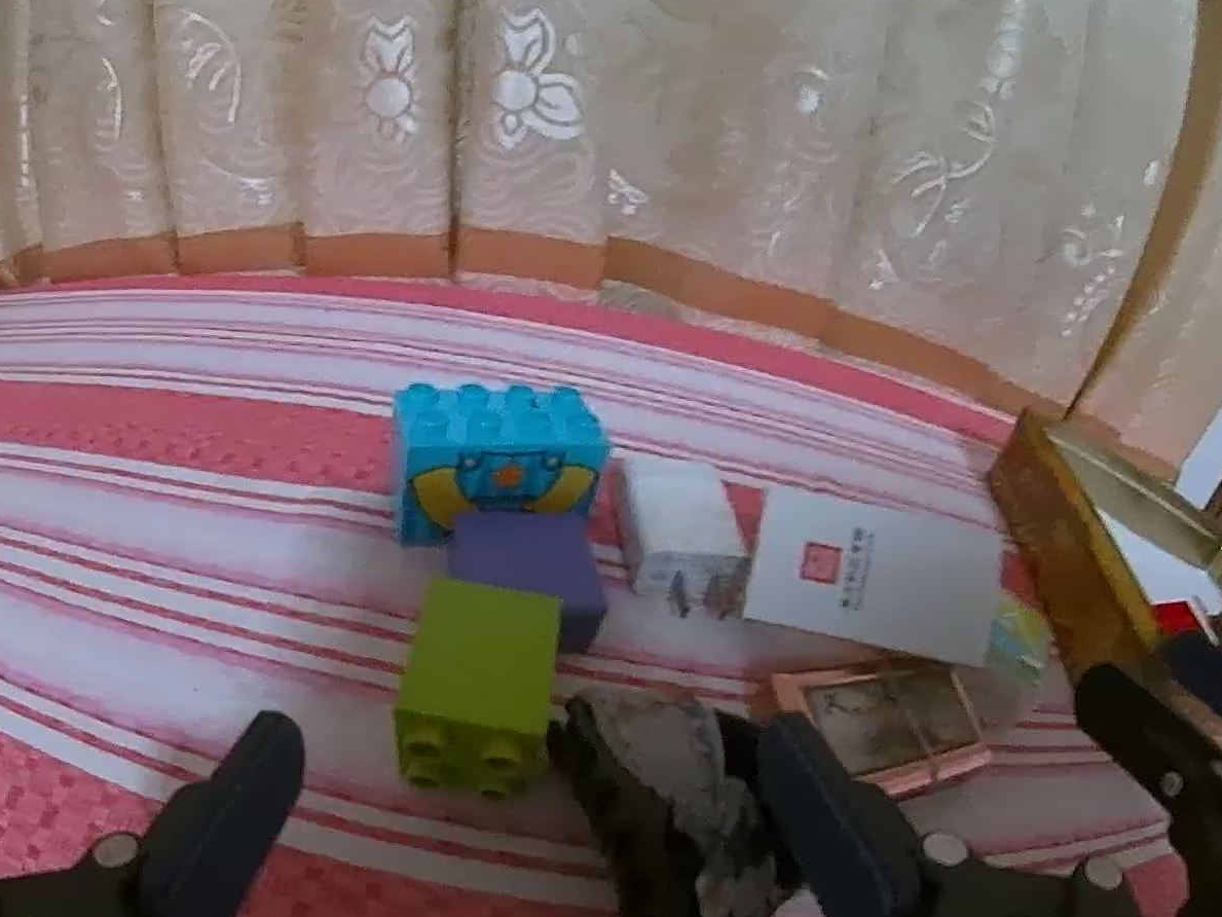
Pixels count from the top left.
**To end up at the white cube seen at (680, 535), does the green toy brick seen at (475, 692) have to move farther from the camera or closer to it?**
Farther

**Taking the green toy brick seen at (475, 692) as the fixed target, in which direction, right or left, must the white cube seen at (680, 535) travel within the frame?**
Left

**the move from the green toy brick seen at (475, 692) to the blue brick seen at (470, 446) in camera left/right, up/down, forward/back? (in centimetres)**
Left: 0.6 centimetres, up: 5.8 centimetres and forward: 4.9 centimetres

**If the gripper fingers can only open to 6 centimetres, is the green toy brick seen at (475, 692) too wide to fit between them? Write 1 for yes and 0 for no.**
0

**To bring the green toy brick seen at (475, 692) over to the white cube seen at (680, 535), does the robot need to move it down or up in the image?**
Up

